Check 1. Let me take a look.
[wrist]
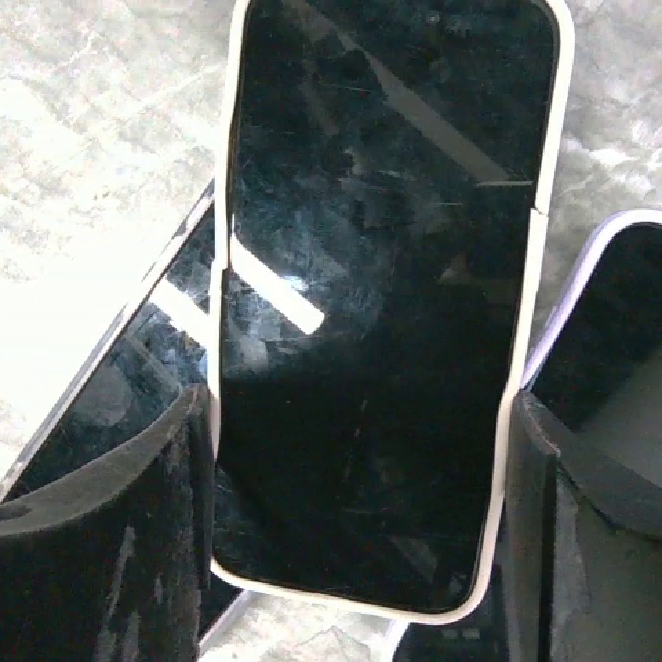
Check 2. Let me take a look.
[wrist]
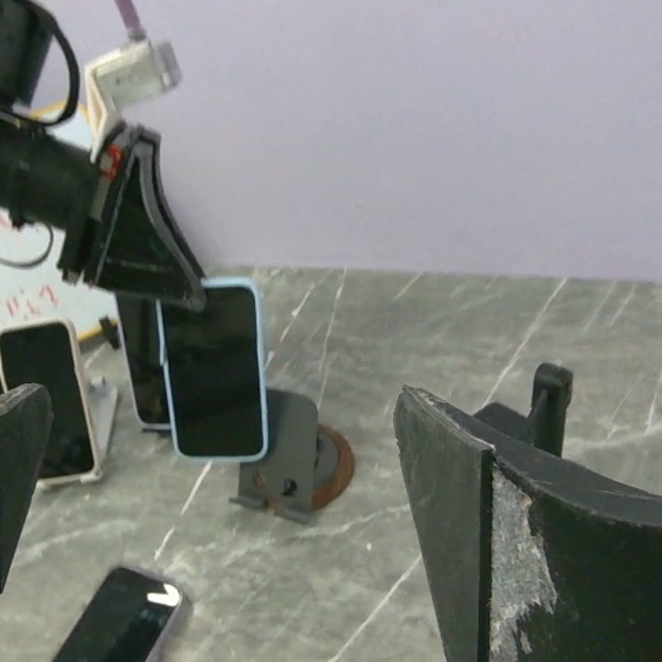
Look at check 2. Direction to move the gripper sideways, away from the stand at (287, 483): left.
